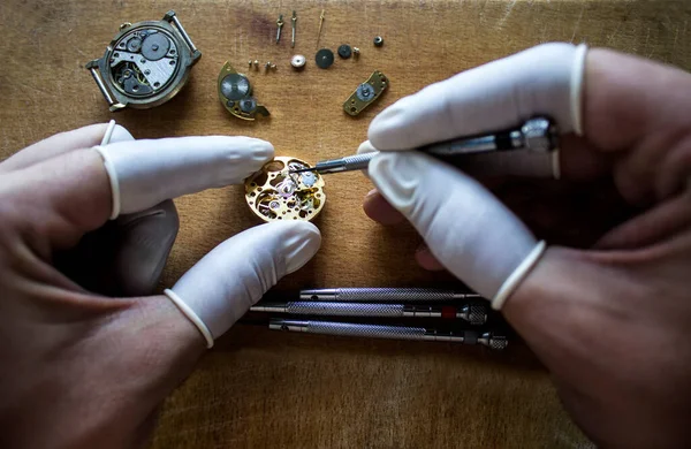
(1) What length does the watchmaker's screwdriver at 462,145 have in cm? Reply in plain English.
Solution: In real life, the watchmaker's screwdriver at 462,145 is about 8.6 cm long.
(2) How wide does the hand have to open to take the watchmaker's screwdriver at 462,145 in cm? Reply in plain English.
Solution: The watchmaker's screwdriver at 462,145 is approximately 0.7 cm in width.
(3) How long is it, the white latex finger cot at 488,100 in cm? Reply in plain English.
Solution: End to end, the white latex finger cot at 488,100 spans about 7.0 cm.
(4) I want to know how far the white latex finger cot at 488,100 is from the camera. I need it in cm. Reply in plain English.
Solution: Seen from the camera, the white latex finger cot at 488,100 lies at a depth of 29.8 cm.
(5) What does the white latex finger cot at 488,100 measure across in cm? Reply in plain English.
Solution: A grasp on the white latex finger cot at 488,100 requires a jaw opening of about 2.0 cm.
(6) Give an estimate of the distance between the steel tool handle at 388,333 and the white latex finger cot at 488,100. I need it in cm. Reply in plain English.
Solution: The segment joining the steel tool handle at 388,333 and the white latex finger cot at 488,100 has a length of 10.0 cm.
